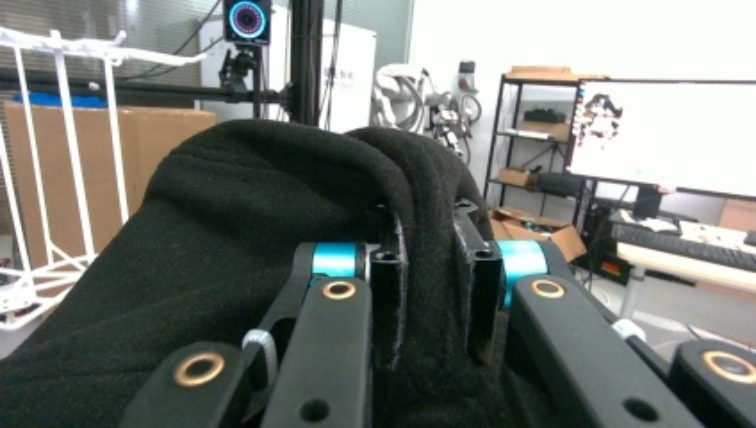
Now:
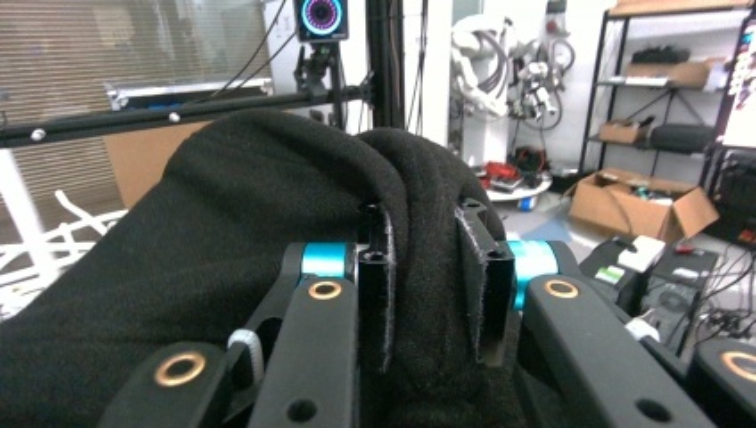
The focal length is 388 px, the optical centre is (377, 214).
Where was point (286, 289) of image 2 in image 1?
on the gripper
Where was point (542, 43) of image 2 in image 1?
[454, 96]
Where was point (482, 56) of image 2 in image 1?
[402, 99]
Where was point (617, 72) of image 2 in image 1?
[514, 126]
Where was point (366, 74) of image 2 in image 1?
[286, 82]
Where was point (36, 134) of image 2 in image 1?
out of view
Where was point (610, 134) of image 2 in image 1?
[507, 178]
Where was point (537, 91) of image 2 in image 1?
[447, 135]
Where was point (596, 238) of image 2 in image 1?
hidden
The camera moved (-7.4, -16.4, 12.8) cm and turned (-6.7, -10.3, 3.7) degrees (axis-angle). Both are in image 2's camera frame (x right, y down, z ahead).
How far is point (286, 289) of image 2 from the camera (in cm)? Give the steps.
Same point in image 1: it moves with the camera, so can't triangulate
Estimated depth: about 7.9 cm
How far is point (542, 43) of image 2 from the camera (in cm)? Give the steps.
Same point in image 1: (454, 96)
Lens distortion: small
Corrected for the turn = (454, 96) rotated by (6.7, 10.3, -3.7) degrees = (525, 29)
Shift in x = 525 - 542 = -17 px
Pixels from centre = 525 - 377 = 148 px
Depth = (focal length * move right - pixels from centre * move ahead) / shift = (388 * (-7.4) - 148 * 12.8) / (-17) = (-2871.2 - 1894.4) / (-17) = -4765.6 / (-17) = 280.3 cm
